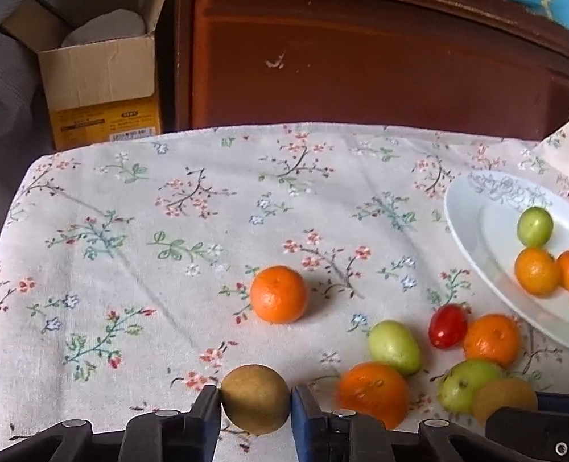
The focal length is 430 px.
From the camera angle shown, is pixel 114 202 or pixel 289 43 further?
pixel 289 43

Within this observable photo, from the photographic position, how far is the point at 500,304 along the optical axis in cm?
25.2

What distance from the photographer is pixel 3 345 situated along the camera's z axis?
6.93 inches

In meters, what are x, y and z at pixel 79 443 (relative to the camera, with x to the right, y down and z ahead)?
(-0.045, 0.045, 0.076)

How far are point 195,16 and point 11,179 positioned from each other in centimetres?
29.1

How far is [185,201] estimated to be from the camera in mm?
288

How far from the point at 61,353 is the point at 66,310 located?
0.090 ft

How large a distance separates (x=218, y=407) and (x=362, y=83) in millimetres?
307

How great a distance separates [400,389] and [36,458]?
0.146 m

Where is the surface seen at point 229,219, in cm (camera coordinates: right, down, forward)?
(-3.6, -0.8, 27.9)

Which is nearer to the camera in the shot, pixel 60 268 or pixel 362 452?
pixel 362 452

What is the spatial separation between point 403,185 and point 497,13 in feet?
0.614

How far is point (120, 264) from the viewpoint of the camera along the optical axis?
23.4 cm

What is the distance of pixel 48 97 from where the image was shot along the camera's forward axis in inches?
15.45

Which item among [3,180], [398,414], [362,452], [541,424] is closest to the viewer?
[362,452]

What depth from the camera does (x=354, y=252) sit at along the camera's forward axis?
267mm

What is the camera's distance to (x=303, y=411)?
11.2 cm

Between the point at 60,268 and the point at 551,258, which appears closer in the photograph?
the point at 60,268

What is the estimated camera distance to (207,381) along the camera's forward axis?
186 mm

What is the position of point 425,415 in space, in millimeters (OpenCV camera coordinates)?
(70, 87, 185)

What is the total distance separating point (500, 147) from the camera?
0.422m

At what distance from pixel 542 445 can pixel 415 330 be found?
107mm

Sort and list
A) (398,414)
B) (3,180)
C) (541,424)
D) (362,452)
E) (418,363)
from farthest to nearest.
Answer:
(3,180) > (418,363) > (398,414) > (541,424) > (362,452)
